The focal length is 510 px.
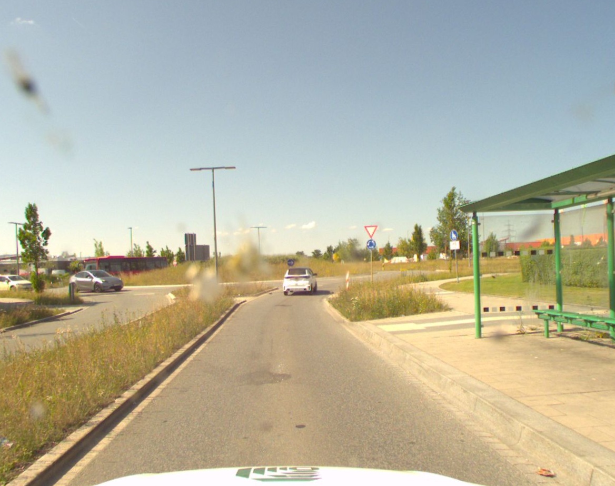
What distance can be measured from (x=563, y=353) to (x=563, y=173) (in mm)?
2695

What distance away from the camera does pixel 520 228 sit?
962 centimetres

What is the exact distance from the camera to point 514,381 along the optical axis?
19.5 ft

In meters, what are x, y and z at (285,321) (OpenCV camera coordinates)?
(-0.73, 2.43, 15.72)

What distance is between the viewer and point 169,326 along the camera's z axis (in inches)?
459

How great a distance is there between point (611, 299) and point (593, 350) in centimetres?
810

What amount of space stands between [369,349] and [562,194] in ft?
14.0

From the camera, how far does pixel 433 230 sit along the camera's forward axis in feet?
257

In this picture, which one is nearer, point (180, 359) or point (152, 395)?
point (152, 395)

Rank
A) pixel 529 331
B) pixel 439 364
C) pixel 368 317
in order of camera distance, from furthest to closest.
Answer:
1. pixel 368 317
2. pixel 529 331
3. pixel 439 364

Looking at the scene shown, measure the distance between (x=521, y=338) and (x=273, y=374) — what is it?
444 centimetres

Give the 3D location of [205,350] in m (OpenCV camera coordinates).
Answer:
(-2.05, 2.13, 9.94)

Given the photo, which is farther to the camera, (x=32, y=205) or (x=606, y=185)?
(x=32, y=205)

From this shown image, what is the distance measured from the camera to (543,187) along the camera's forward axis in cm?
697

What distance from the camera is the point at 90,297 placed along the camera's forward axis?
30.9 metres

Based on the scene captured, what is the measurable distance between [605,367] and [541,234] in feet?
12.0

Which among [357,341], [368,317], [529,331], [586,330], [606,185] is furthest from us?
[368,317]

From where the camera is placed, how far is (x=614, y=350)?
7391 millimetres

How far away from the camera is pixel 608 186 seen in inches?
322

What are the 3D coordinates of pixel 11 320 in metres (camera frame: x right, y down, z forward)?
(-10.23, 2.63, 16.76)

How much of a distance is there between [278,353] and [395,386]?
3265 mm

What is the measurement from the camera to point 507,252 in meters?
9.68

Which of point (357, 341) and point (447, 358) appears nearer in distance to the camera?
point (447, 358)
